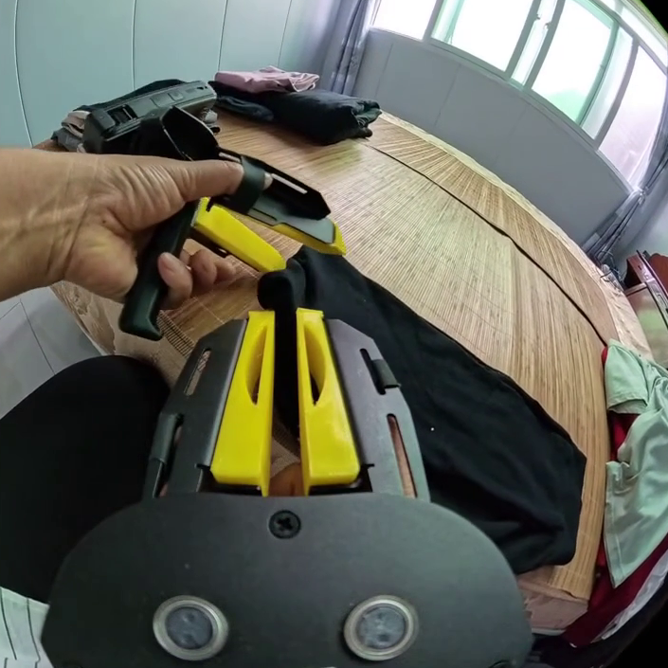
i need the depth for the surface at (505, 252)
~80.5cm
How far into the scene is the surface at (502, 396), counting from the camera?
~40.2cm
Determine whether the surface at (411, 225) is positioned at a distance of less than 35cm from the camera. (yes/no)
no
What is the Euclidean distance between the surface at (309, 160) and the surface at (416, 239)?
~39.9cm
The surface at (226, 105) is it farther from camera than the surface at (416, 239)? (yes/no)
yes
